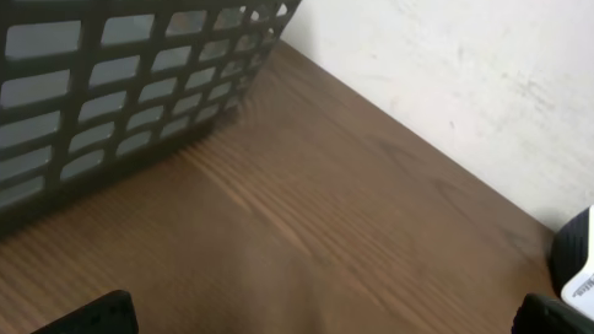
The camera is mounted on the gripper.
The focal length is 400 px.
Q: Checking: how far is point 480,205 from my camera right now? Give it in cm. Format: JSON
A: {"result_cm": 52.3}
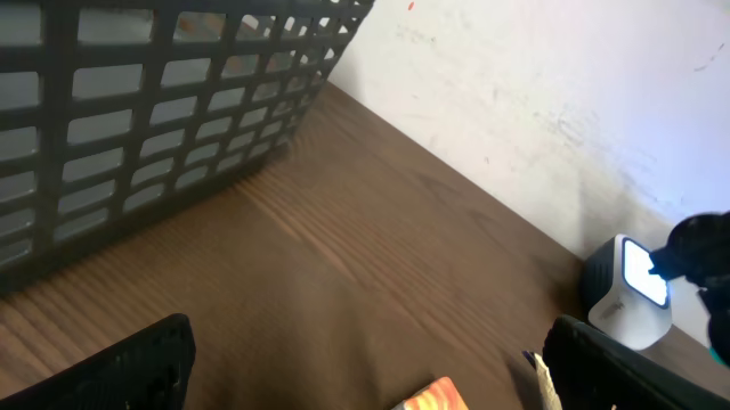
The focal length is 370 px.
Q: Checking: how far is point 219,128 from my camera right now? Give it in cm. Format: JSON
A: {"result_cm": 22.8}
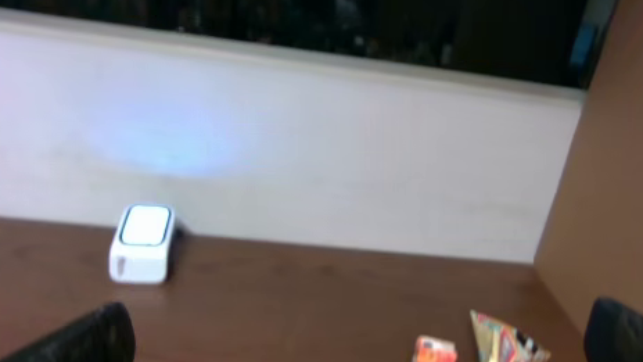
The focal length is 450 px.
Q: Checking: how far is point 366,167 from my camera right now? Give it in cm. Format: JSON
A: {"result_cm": 85.9}
